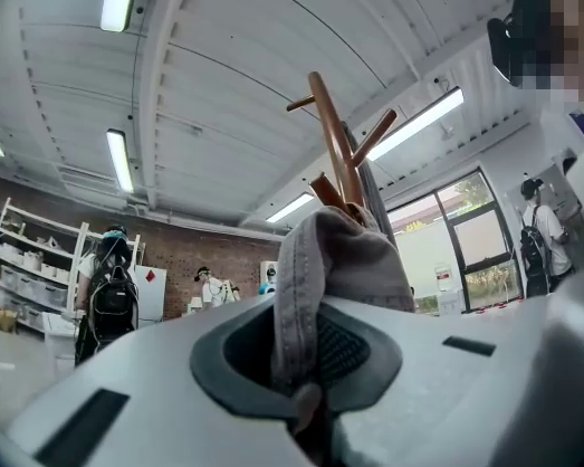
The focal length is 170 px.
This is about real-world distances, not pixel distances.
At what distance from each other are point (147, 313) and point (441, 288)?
4.763 m

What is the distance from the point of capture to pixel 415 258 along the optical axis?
9.039ft

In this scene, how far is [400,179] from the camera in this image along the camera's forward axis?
2.829 metres

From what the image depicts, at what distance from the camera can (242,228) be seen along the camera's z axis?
156.89 inches

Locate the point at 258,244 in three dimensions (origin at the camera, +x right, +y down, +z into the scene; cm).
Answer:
(-86.0, 28.1, 430.6)

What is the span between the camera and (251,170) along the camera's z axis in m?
2.382

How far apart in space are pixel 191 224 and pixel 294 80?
3.230 m

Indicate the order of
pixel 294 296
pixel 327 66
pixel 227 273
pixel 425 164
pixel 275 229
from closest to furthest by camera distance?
pixel 294 296
pixel 327 66
pixel 425 164
pixel 227 273
pixel 275 229

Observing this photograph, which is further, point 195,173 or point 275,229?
point 275,229

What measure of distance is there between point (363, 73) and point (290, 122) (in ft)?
2.973

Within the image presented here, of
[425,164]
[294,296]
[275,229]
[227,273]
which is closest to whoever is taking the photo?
[294,296]

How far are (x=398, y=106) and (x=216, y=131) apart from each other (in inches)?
83.36

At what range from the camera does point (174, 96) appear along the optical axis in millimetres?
1129

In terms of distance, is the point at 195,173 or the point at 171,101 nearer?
the point at 171,101

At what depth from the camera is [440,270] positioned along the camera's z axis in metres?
2.328

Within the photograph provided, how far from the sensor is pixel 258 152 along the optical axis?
2047 mm

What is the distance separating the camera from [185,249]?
3.258 m

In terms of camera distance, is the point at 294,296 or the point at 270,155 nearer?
the point at 294,296

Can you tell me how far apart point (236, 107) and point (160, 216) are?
2.772 metres

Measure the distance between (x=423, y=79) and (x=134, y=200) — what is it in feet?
15.075

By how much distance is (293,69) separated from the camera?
1.060 m

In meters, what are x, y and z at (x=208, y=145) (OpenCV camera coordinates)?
(-1.074, -1.093, 1.830)

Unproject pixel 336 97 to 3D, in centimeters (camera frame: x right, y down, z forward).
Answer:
(45.5, -134.8, 133.8)
